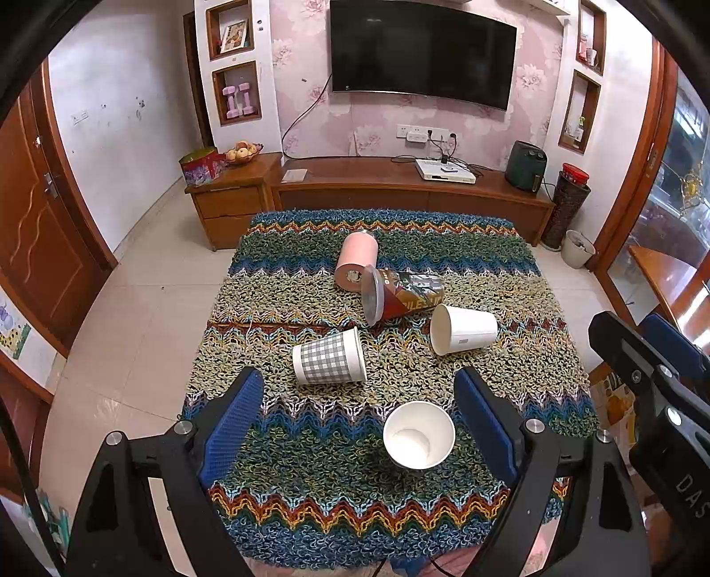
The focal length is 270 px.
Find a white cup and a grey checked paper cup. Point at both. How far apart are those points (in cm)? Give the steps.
White cup: pixel (457, 329), depth: about 33.5 cm
Grey checked paper cup: pixel (329, 359), depth: about 31.3 cm
Gap across the image: about 16.6 cm
Depth gap = 33.5 - 31.3 = 2.2 cm
Total distance = sqrt(gap across the image^2 + depth gap^2) = sqrt(16.6^2 + 2.2^2) = 16.7 cm
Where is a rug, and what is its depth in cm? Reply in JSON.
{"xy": [314, 493], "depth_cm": 25.9}
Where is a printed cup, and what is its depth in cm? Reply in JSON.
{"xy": [390, 293], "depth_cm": 36.8}
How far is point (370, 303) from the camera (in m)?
0.394
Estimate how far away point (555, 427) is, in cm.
28.8
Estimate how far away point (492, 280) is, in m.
0.476
